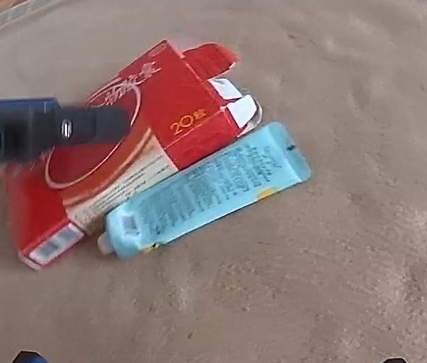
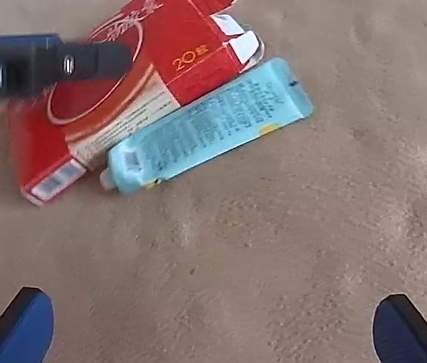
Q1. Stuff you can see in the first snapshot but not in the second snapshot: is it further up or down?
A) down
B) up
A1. B)

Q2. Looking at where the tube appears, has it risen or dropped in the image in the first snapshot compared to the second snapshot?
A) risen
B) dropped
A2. B)

